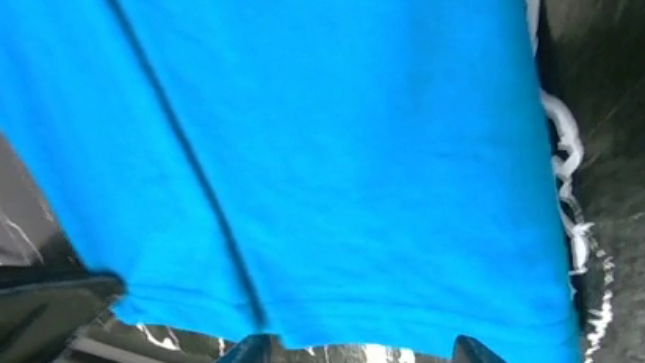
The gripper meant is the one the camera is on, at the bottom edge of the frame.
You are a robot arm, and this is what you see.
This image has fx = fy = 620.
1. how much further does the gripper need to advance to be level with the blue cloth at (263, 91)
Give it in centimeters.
Roughly 8.0cm ahead of the tips.
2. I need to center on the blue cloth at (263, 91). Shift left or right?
Looks like left.
